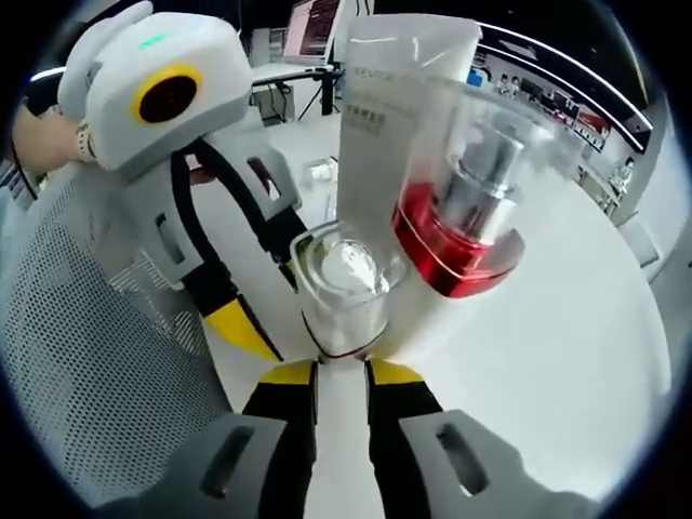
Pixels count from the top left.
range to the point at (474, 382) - 14.1 cm.
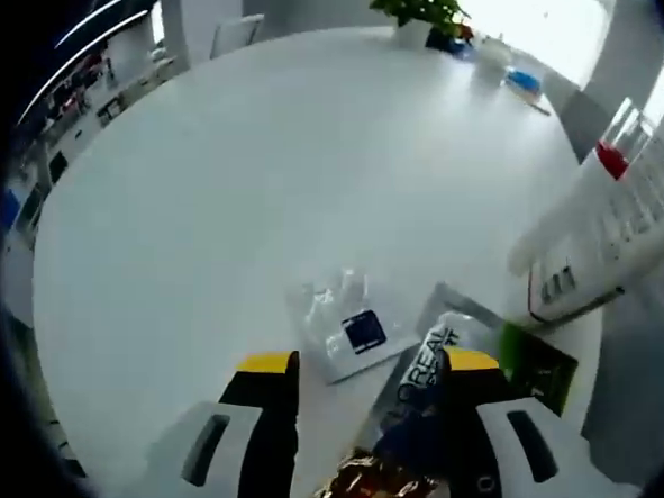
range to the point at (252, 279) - 15.8 cm.
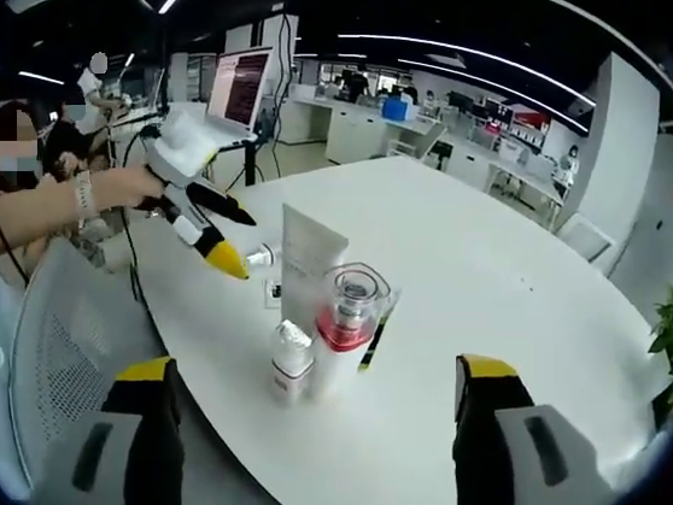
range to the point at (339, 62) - 411.5 cm.
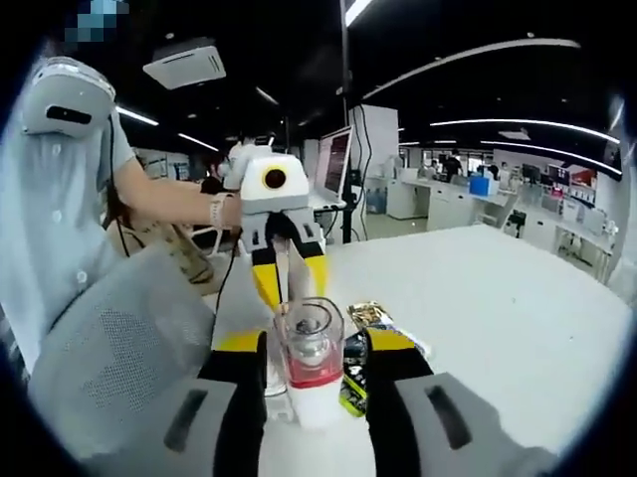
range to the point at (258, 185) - 20.9 cm.
